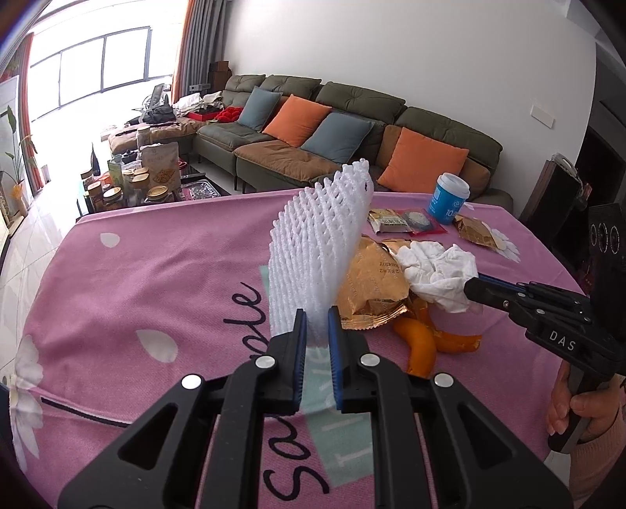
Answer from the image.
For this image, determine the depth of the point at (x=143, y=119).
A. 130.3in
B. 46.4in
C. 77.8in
C
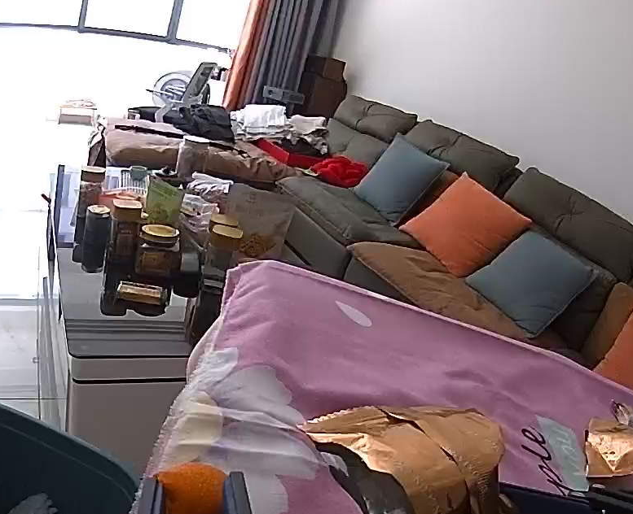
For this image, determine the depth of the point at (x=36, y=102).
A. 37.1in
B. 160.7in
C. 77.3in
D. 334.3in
B
